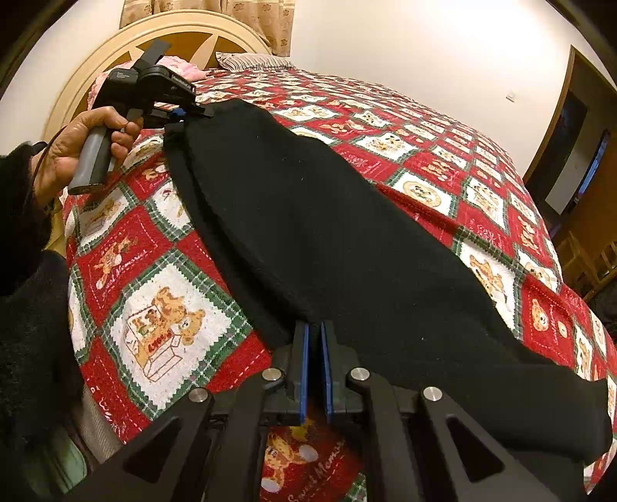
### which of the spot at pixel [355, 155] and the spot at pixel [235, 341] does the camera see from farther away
The spot at pixel [355, 155]

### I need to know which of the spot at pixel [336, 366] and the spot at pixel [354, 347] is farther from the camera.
The spot at pixel [354, 347]

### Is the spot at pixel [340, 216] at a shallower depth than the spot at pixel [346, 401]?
No

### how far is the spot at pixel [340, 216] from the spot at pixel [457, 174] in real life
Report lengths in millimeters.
310 millimetres

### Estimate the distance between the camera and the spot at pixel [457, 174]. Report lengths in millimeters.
334 millimetres

